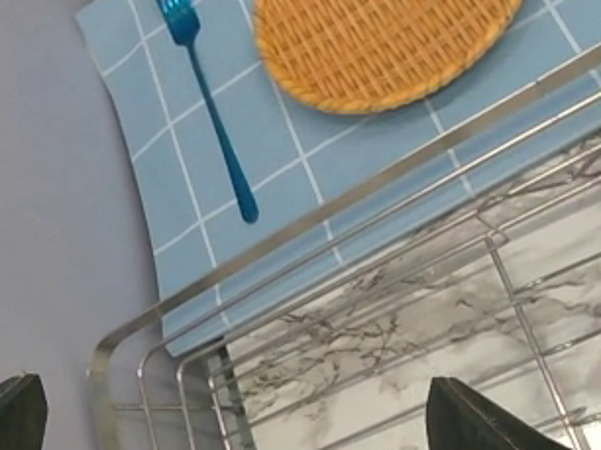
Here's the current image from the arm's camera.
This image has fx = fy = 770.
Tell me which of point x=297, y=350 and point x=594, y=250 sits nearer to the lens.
Point x=594, y=250, I think.
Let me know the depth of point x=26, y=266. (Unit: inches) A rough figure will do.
Depth: 16 inches.
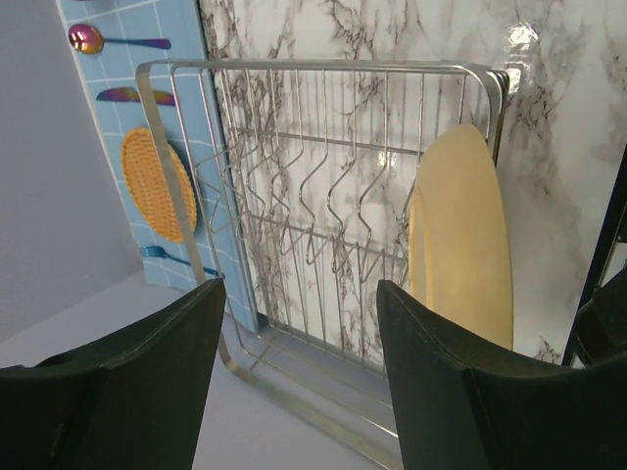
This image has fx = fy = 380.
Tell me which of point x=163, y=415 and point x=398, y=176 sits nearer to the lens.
Point x=163, y=415, I think.
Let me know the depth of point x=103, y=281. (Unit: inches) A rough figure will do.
Depth: 30 inches.
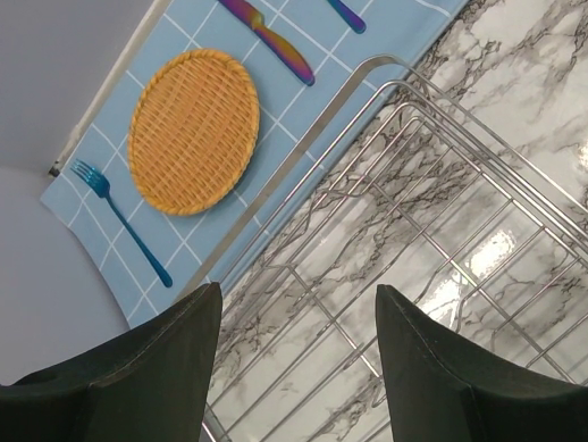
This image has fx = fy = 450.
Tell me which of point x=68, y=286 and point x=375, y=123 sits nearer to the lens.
Point x=375, y=123, I think.
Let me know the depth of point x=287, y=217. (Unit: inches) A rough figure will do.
Depth: 17 inches.
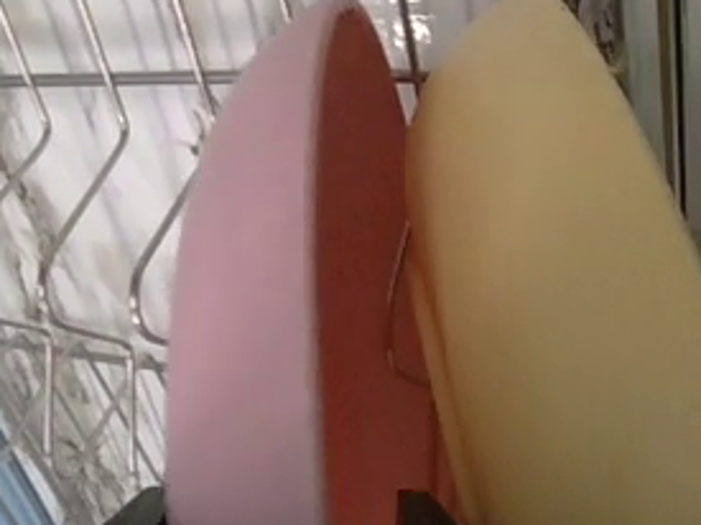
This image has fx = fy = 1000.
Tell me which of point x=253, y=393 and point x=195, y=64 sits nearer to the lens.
Point x=253, y=393, I think.
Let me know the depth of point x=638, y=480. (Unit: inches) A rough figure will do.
Depth: 4 inches.
